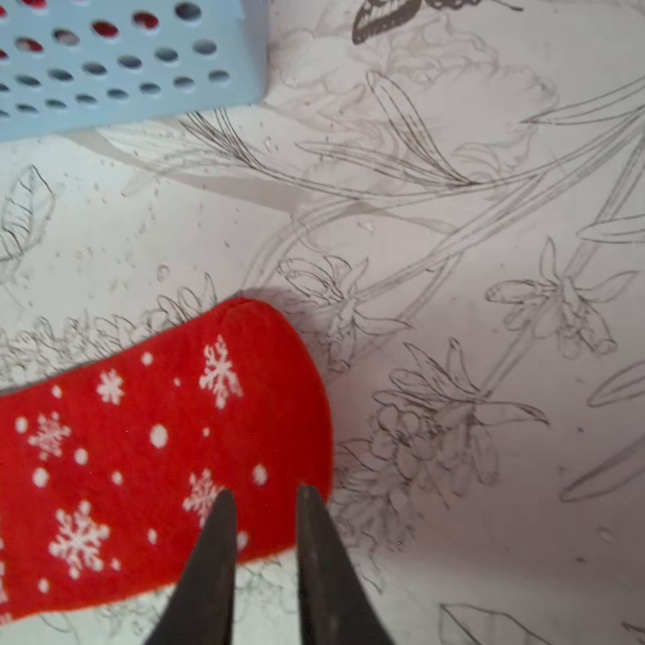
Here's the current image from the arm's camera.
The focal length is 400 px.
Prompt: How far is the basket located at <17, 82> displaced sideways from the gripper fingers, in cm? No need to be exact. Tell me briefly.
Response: For the basket located at <17, 82>: 10 centimeters left.

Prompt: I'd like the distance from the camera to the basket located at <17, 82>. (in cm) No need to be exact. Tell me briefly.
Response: About 16 centimeters from the camera.

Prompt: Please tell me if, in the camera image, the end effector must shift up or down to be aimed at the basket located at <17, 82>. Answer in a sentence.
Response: That's a move up.

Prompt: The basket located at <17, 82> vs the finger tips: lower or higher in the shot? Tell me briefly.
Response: The basket located at <17, 82> is higher in the shot.

